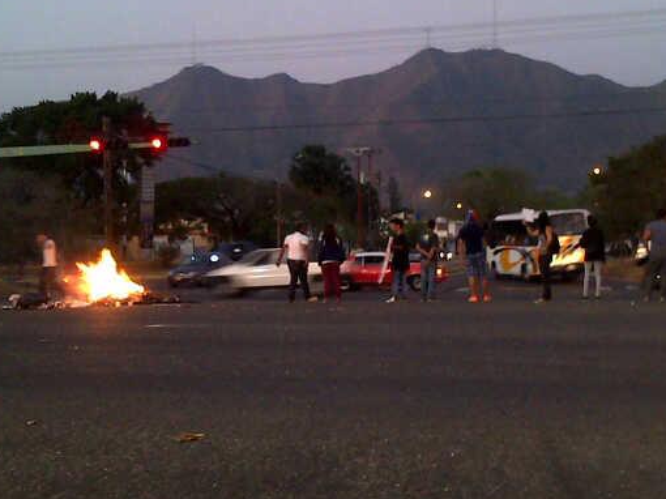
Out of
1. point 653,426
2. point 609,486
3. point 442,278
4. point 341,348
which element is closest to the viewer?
point 609,486

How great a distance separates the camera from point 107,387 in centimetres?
886

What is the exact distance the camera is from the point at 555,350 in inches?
420

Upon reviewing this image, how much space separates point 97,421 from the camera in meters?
7.36

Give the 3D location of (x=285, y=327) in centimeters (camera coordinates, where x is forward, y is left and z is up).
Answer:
(1370, 67, -109)

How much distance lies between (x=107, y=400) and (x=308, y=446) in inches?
98.2

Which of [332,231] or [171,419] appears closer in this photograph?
[171,419]

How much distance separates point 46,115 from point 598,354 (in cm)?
5706

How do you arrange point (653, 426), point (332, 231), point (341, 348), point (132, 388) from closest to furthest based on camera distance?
1. point (653, 426)
2. point (132, 388)
3. point (341, 348)
4. point (332, 231)

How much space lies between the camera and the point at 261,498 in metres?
5.31

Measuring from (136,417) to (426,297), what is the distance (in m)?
11.5

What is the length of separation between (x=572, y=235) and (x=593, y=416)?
94.3 ft

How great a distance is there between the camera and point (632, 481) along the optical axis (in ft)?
18.0

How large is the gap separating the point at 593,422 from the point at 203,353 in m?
5.25

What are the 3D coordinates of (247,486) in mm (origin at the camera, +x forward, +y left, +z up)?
(5533, 487, -1348)

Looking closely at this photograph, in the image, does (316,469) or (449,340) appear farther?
(449,340)

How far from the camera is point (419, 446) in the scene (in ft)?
20.9

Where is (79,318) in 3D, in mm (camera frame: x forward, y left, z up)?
(16317, 4249, -1148)

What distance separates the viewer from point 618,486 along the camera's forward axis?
540cm

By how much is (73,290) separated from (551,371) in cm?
1573

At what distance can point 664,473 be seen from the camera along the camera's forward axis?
5649mm

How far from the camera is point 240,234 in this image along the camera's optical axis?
74.5m

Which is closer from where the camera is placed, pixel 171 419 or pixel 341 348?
pixel 171 419
